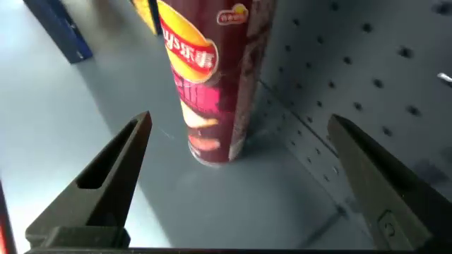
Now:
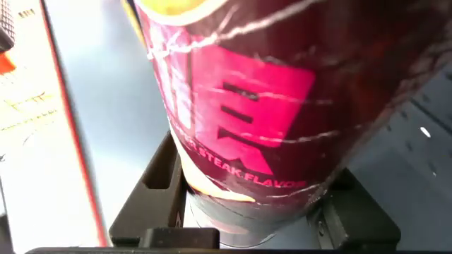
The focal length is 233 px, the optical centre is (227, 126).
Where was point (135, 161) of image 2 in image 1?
[48, 157]
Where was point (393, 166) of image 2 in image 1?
[272, 147]
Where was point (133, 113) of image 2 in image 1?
[51, 113]
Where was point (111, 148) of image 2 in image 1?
[26, 146]
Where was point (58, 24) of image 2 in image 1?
out of view
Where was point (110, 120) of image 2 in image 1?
[27, 120]
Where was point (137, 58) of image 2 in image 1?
[60, 62]
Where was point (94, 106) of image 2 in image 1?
[11, 108]
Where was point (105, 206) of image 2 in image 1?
[14, 199]
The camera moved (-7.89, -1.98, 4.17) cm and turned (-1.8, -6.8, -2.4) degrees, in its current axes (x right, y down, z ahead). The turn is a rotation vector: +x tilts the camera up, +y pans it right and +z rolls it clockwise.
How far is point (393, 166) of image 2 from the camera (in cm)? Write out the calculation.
Match in image 1: (272, 147)
Lens distortion: small
With the camera's turn undone = (272, 147) rotated by (1.8, 6.8, 2.4) degrees = (301, 143)
Parallax in x = 301 - 393 = -92 px
Pixels from centre = 301 - 227 = 74 px
Depth = (focal length · move right - pixels from centre · move ahead) / parallax = (233 · (-7.89) - 74 · 4.17) / (-92) = (-1838.37 - 308.58) / (-92) = -2146.95 / (-92) = 23.3 cm
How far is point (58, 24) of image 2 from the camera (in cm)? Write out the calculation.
Match in image 1: out of view, so can't triangulate
Estimated depth ≈ 39.2 cm
